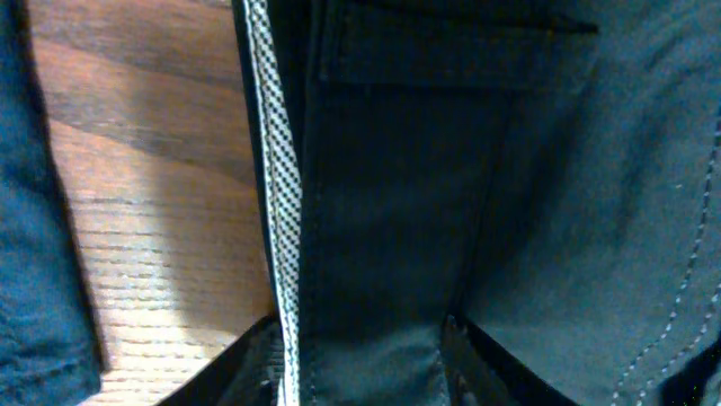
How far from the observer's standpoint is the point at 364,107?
81 mm

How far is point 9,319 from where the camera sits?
0.07 metres

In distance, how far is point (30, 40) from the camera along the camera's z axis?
67 millimetres

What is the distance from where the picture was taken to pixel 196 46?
0.234ft

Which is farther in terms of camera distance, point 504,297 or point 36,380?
point 504,297

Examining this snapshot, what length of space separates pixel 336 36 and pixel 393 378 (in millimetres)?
92

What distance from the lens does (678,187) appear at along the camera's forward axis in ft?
0.35

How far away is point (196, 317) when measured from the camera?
0.09m

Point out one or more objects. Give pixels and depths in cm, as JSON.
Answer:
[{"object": "pale grey waistband strip", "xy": [282, 226], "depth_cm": 8.3}]

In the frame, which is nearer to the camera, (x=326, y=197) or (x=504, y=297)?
(x=326, y=197)

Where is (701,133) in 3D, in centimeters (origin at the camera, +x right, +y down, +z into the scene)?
(9.5, -2.0, 10.2)

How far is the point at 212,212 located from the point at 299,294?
29 millimetres

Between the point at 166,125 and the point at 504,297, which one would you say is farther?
the point at 504,297

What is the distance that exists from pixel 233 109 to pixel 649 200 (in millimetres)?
117

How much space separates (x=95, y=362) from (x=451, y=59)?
0.358 feet

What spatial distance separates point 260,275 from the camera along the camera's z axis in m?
0.09

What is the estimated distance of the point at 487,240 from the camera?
0.10m

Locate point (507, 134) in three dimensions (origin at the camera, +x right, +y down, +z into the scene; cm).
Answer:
(3.6, -1.7, 9.3)
